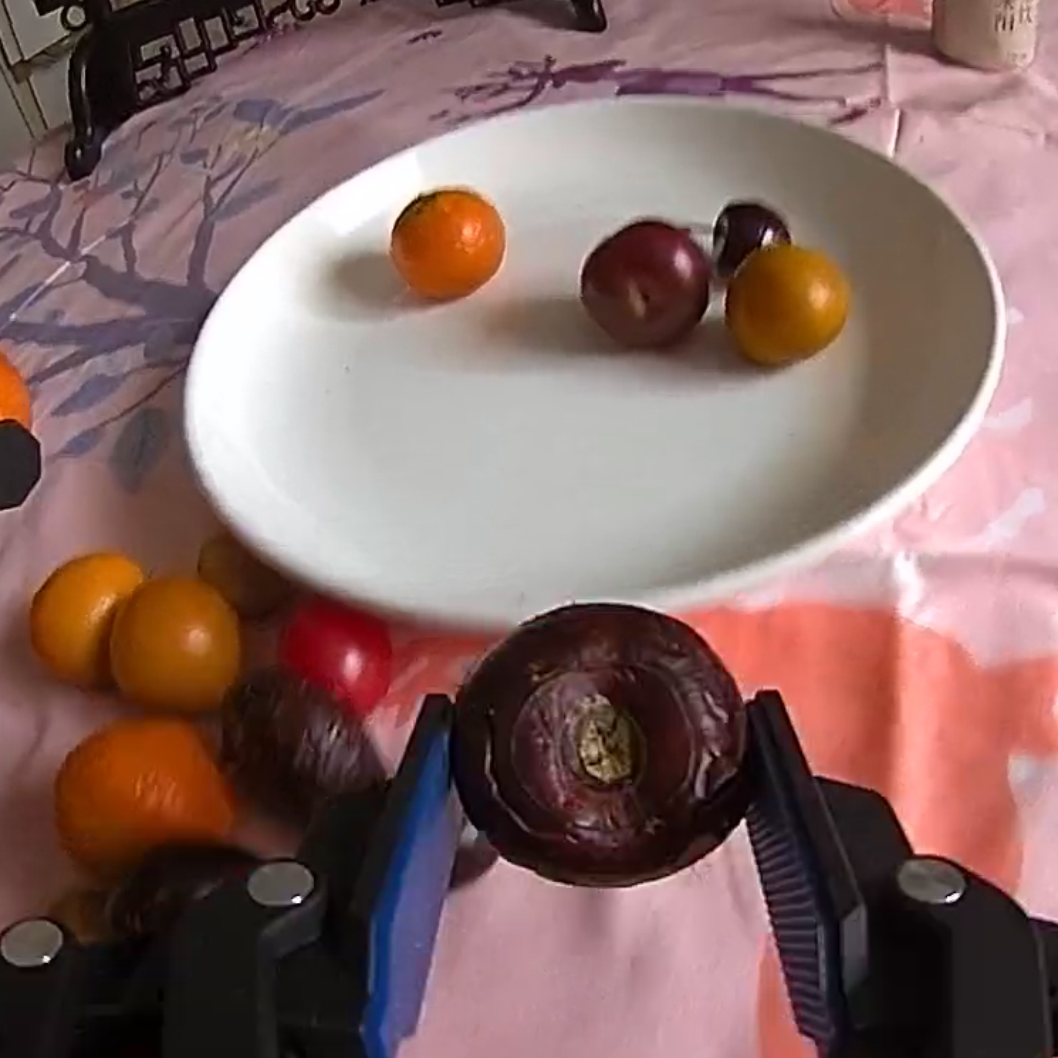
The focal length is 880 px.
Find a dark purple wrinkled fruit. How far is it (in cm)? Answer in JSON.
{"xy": [598, 743], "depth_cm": 10.8}
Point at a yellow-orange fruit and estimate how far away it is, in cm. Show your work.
Location: (787, 301)
Endpoints: (729, 333), (843, 272)
Apparent size = √((843 − 729)² + (333 − 272)²) = 129 px
Actual size ≈ 3.9 cm
Distance from the camera = focal length × actual size ÷ apparent size = 880 × 3.9 ÷ 129 = 26.6 cm
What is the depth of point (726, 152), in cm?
32.3
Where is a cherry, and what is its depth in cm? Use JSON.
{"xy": [749, 229], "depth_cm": 27.5}
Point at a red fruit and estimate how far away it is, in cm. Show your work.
Location: (337, 655)
Endpoints: (290, 617), (391, 682)
Apparent size = √((391 − 290)² + (682 − 617)²) = 120 px
Actual size ≈ 2.8 cm
Distance from the camera = focal length × actual size ÷ apparent size = 880 × 2.8 ÷ 120 = 20.5 cm
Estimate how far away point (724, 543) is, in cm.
21.6
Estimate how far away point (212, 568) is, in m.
0.214
